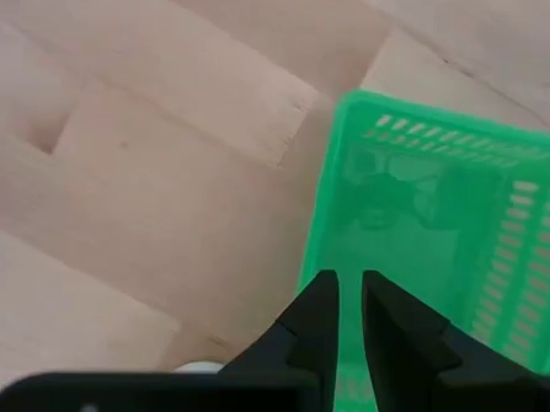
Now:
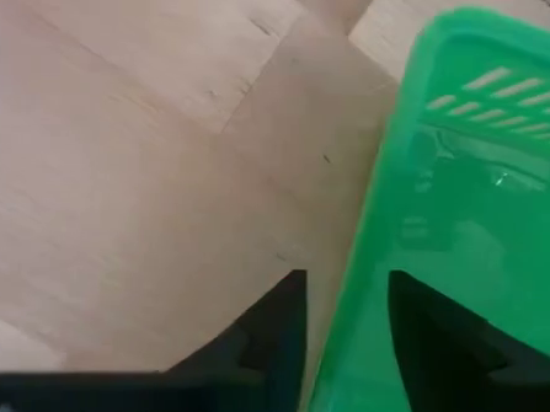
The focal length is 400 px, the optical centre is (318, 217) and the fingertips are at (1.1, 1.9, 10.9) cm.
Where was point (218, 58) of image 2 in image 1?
[271, 126]
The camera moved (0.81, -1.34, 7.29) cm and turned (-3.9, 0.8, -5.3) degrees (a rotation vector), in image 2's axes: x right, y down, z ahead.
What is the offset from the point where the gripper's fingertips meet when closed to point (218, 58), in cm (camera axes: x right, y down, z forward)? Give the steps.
In image 1: (271, 126)
Lens distortion: small
Corrected for the turn = (271, 126) rotated by (3.9, -0.8, 5.3) degrees = (274, 92)
Disparity in x = 274 - 218 = 56 px
Pixels from centre = 274 - 318 = -44 px
Depth = (focal length · move right - pixels from centre · move ahead) / disparity = (400 · 0.81 - (-44) · 7.29) / 56 = (324 - (-320.76)) / 56 = 644.76 / 56 = 11.5 cm
Right of the camera = (x - centre x) · depth / focal length = (218 - 318) · 11.5 / 400 = -2.9 cm
Down from the camera = (y - centre y) · depth / focal length = (58 - 217) · 11.5 / 400 = -4.6 cm
From the fingertips = (right, down, depth) - fingertips = (-2.9, -4.6, 11.5) - (1.1, 1.9, 10.9) = (-4.0, -6.5, 0.6) cm
Between the fingers? no
